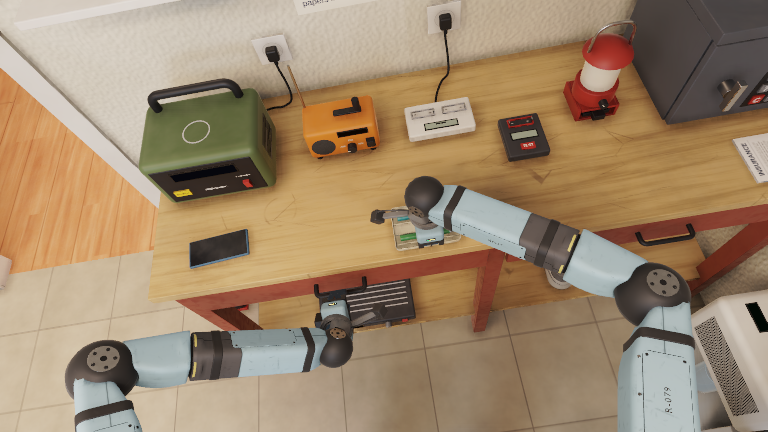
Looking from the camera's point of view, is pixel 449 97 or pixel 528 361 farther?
pixel 528 361

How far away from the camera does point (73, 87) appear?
1.24 meters

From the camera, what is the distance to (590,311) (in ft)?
6.00

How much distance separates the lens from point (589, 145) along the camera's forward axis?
3.780 feet

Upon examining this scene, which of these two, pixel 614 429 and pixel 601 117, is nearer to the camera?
pixel 601 117

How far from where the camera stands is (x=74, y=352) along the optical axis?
2004 mm

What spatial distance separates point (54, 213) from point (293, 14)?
1942mm

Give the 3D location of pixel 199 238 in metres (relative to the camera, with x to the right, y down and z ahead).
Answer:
(-0.452, 0.055, 1.161)

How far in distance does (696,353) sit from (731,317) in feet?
1.26

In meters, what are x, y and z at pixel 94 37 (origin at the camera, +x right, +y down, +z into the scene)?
(-0.682, -0.421, 1.118)

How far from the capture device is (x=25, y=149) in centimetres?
259.3

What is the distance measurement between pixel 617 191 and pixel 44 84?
142.7 cm

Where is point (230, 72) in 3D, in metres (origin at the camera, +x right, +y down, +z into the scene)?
(-0.408, -0.381, 1.260)

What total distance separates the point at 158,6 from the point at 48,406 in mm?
1717

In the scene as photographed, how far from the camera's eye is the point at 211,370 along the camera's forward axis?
0.82 m

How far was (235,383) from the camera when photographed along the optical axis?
1862 mm

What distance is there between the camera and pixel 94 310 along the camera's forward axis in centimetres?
208.5

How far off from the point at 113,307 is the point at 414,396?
1365 mm

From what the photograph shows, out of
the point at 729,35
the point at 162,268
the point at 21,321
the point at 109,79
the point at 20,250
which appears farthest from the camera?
the point at 20,250

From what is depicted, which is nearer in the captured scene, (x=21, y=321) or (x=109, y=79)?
(x=109, y=79)

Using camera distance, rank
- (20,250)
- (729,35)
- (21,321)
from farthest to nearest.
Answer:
(20,250) > (21,321) > (729,35)

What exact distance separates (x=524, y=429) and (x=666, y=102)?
1.17 meters

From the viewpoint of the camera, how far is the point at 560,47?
1310mm
